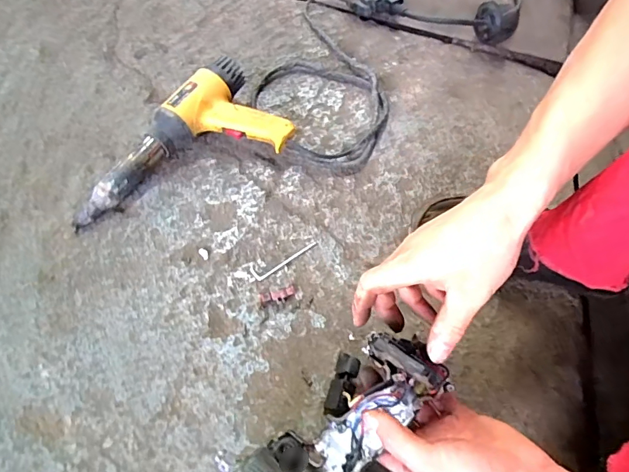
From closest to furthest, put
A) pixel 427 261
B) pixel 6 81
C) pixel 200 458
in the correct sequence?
pixel 427 261, pixel 200 458, pixel 6 81

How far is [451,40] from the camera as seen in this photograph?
0.790 meters

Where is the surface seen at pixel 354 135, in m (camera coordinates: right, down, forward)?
(0.059, -0.147, 0.643)

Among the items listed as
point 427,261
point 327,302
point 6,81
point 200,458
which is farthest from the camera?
point 6,81

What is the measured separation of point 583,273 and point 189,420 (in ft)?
1.264

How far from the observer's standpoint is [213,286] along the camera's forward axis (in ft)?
1.671

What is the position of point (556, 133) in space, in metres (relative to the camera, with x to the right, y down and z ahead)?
(0.180, -0.077, 0.327)

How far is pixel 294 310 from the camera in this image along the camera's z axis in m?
0.501

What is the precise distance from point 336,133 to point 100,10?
49.8 centimetres

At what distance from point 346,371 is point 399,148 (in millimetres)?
339

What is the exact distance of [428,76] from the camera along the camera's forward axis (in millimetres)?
730

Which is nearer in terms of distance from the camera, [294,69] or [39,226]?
[39,226]

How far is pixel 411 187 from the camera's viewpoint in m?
0.600

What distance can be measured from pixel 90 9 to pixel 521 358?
876 mm

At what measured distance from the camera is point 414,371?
370mm

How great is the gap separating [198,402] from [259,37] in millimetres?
596

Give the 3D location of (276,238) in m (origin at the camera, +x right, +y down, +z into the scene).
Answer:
(-0.047, 0.003, 0.549)

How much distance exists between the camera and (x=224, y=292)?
0.506 metres

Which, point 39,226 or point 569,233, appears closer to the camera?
point 569,233

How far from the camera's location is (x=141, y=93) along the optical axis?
2.198 feet

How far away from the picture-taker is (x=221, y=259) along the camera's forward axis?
52.8 centimetres

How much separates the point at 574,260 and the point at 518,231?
77 mm

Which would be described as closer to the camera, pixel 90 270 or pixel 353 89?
pixel 90 270
